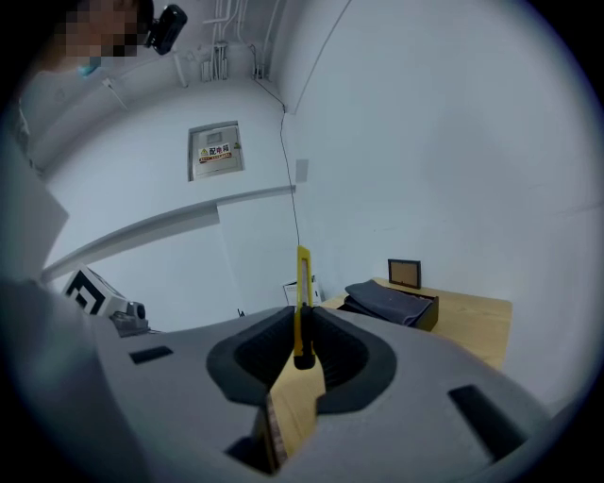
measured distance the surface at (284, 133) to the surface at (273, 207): 69 cm
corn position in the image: not in this picture
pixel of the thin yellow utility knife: (303, 296)
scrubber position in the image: no scrubber visible
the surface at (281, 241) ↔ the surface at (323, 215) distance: 39 cm
